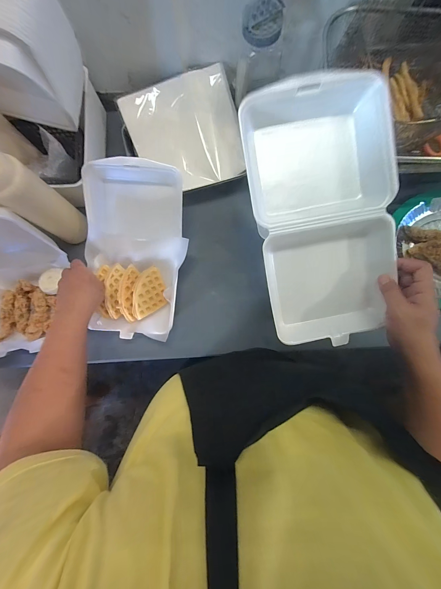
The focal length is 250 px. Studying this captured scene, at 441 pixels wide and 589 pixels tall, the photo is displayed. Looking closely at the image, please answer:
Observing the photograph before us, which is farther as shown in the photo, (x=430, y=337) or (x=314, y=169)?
(x=314, y=169)

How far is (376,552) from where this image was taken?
151 mm

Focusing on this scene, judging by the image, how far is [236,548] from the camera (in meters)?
0.15

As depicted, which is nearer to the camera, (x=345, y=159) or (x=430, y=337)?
(x=430, y=337)

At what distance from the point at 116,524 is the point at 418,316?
0.37m

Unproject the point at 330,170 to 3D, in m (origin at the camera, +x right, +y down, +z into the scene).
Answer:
(0.161, -0.181, 0.360)

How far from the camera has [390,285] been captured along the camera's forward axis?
1.121 ft

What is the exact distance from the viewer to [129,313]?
0.50 metres

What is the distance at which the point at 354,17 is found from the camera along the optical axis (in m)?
0.44

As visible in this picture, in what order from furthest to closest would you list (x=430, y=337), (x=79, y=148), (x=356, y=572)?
(x=79, y=148), (x=430, y=337), (x=356, y=572)

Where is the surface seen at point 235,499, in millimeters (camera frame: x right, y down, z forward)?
(10, 140, 169)

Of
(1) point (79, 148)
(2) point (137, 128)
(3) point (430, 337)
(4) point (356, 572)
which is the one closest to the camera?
(4) point (356, 572)

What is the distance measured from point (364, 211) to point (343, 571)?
0.36m

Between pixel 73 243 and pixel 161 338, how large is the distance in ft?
0.96

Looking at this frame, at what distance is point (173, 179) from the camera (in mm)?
474

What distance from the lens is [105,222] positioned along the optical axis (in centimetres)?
51.2

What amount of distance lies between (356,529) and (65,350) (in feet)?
1.19

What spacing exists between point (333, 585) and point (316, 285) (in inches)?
12.82

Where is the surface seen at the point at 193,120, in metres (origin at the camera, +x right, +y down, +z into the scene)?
(-0.059, -0.375, 0.533)

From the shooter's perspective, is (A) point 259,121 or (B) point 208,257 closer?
(A) point 259,121

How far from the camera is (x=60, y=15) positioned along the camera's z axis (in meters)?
0.35

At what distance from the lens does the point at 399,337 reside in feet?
1.07

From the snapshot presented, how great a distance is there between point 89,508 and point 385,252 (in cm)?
43.0
